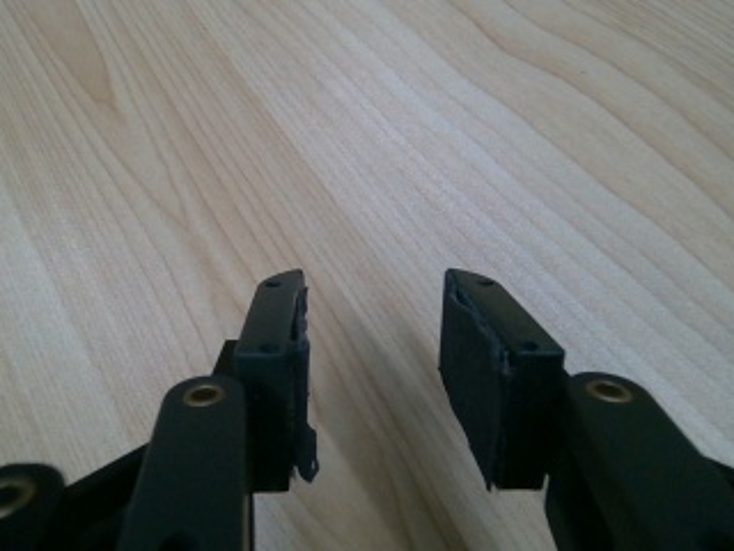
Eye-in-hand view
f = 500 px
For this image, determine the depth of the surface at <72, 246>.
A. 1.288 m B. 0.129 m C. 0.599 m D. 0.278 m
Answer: B.
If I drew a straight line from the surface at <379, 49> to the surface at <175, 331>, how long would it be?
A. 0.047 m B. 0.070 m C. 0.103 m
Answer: C.
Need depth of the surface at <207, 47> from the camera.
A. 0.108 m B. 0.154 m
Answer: B.
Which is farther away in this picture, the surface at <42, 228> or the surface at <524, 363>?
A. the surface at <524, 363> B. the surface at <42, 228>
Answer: B.
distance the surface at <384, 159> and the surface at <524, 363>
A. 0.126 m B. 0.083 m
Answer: B.
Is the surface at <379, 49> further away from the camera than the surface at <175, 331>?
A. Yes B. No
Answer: A.
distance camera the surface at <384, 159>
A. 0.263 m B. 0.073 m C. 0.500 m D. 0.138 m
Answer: D.
